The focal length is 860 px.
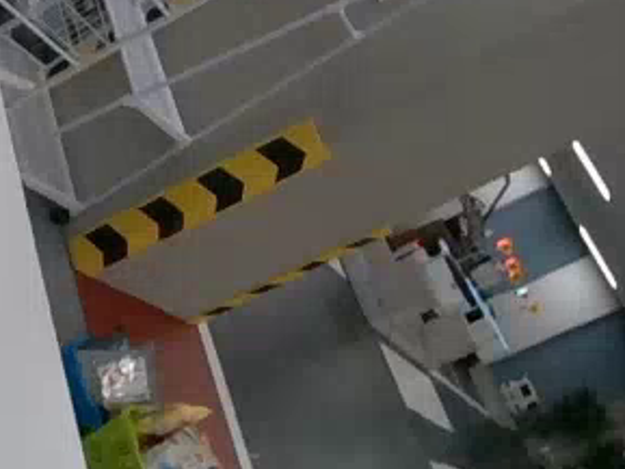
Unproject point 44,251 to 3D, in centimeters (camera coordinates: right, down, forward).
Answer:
(-74.0, 4.9, 229.9)

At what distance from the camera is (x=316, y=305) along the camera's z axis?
5.335 meters

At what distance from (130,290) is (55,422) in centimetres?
224.3

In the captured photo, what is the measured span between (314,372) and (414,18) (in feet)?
8.546

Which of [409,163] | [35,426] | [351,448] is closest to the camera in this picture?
[35,426]

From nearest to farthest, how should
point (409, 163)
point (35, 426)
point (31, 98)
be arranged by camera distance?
point (35, 426) < point (31, 98) < point (409, 163)

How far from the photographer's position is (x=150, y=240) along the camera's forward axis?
241.8 cm

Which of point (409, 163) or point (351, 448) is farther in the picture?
point (351, 448)

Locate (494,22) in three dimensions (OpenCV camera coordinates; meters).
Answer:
(0.456, -0.541, 2.191)

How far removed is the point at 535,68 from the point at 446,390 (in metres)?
7.074

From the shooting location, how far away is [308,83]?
7.618ft

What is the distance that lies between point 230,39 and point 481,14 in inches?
28.21

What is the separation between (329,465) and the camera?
4011mm

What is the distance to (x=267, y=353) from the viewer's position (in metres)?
3.924

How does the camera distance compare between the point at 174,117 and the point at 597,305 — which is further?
the point at 597,305

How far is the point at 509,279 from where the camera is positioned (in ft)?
33.315

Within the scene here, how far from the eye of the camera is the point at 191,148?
2.383 meters

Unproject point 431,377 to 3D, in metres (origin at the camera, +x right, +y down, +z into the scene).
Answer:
(1.120, 1.365, 8.552)

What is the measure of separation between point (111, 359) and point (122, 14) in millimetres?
908

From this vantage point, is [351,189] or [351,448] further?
[351,448]

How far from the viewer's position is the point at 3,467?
1.345ft

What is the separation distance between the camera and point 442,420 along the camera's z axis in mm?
7849

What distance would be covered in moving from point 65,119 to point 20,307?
214.6cm
